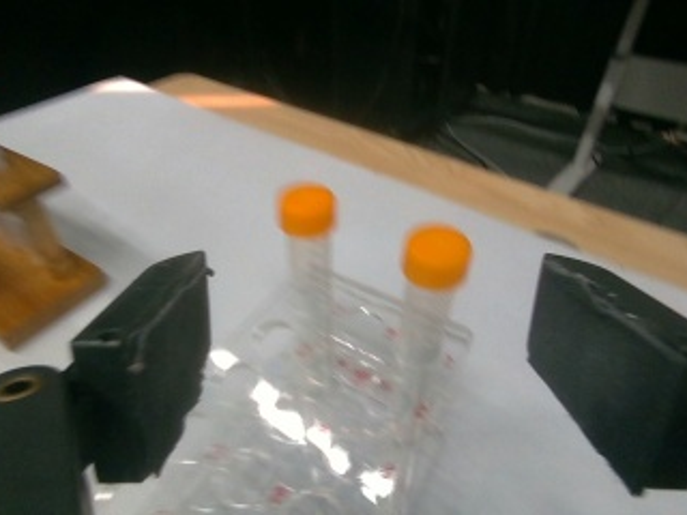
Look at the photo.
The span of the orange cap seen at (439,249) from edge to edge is 1.9 cm.
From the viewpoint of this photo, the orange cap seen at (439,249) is 14.1 cm away.
